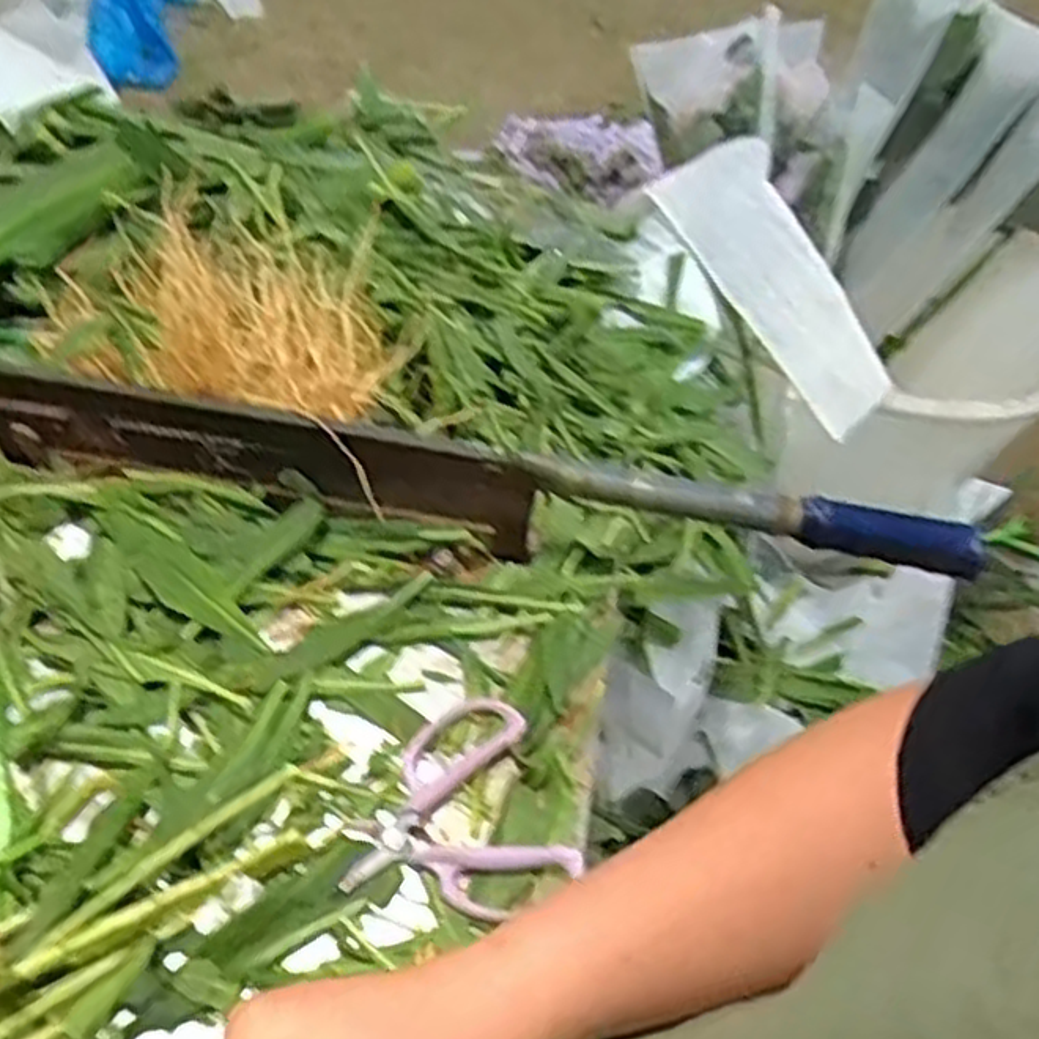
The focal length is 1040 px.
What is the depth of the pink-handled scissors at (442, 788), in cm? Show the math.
Edges: (347, 874), (582, 872)
True span parallel to the image plane ~ 14.4 cm
Span in pixels = sqrt((582 - 347)**2 + (874 - 872)**2) = 235 px
Depth = focal length * true span / span in pixels = 1040 * 14.4 / 235 = 63.7 cm
